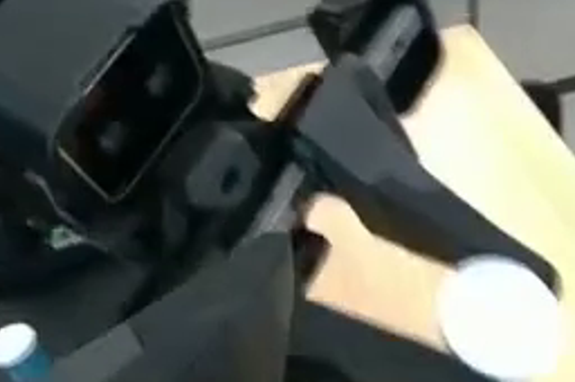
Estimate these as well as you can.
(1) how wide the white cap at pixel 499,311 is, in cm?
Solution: 2.8
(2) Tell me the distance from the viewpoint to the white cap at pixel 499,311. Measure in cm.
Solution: 16.8
